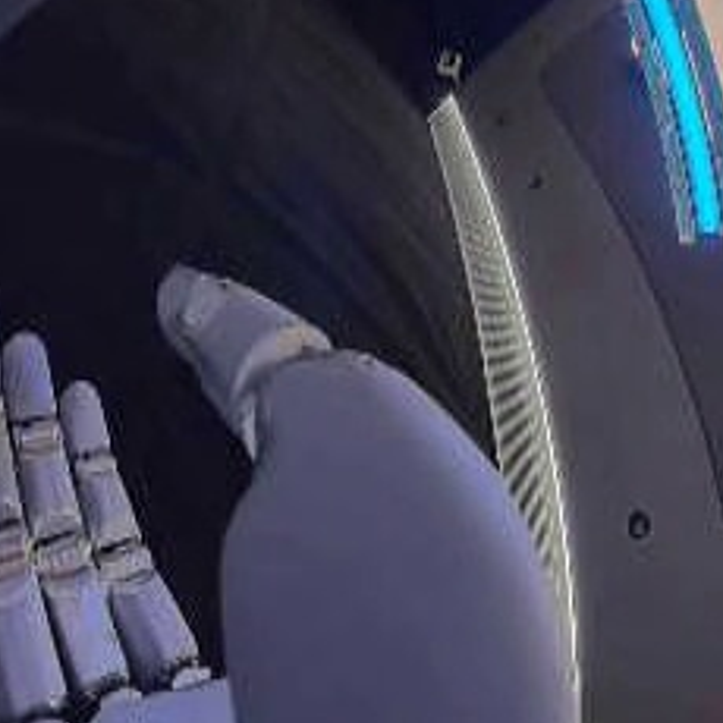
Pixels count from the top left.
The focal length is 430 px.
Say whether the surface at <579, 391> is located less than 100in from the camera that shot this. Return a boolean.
true

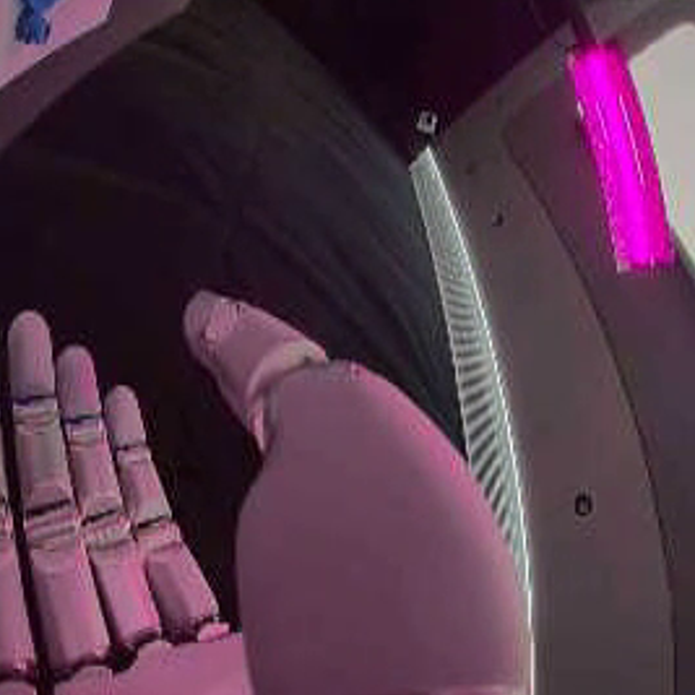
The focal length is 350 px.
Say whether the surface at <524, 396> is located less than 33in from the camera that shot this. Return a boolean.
false

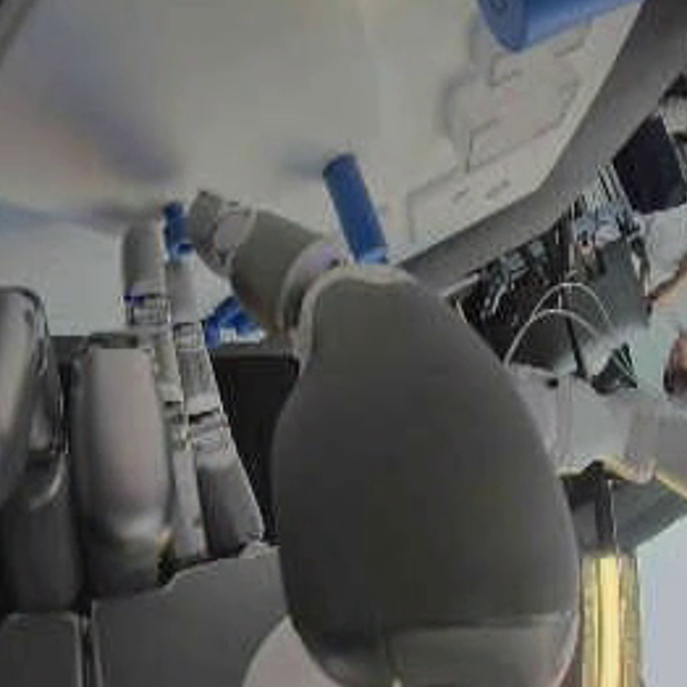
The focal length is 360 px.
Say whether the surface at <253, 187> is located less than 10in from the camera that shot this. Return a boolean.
true

